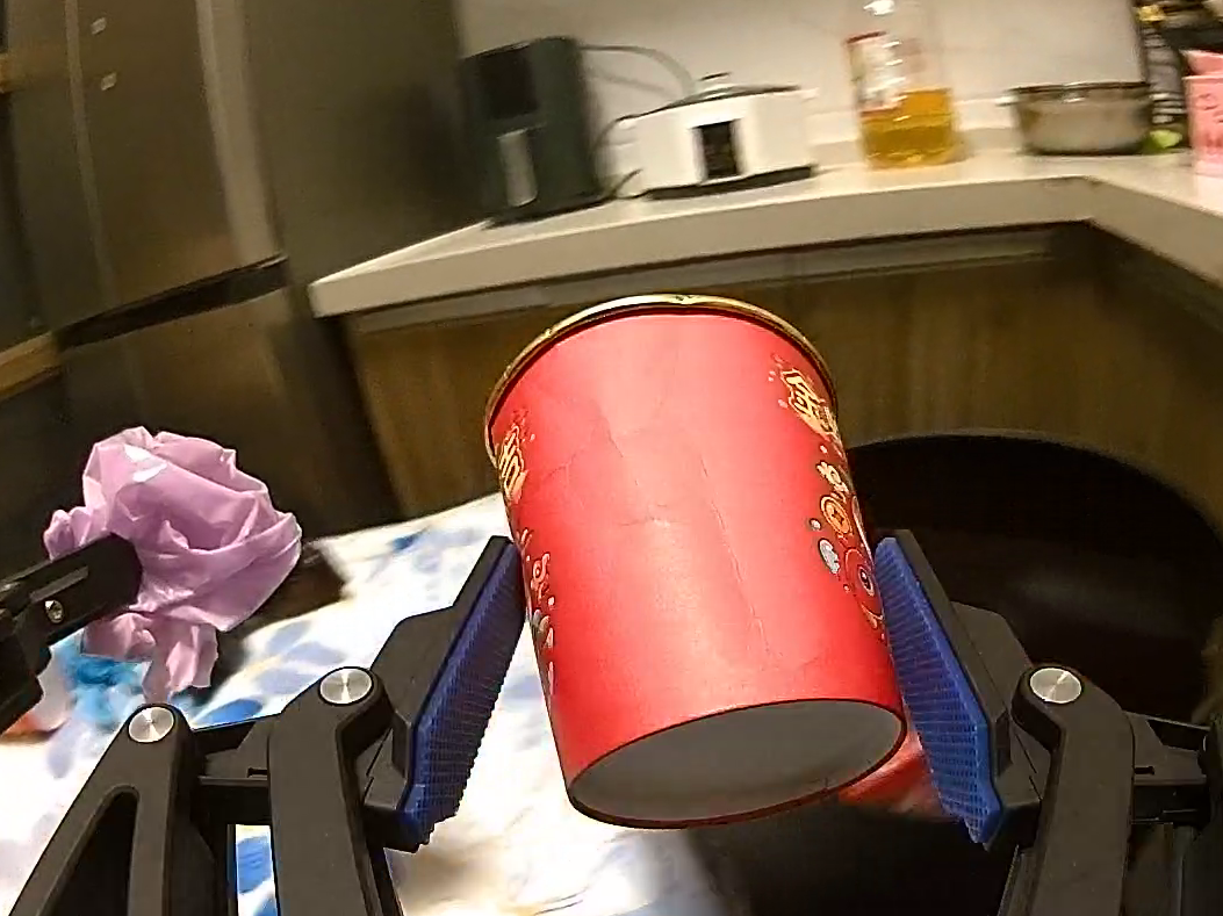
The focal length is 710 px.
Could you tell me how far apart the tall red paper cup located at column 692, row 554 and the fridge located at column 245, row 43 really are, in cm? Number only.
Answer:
99.8
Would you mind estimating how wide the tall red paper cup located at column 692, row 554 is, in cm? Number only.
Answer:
5.7
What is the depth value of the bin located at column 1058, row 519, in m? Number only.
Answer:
0.312
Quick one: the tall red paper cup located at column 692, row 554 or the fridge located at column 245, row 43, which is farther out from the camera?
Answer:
fridge
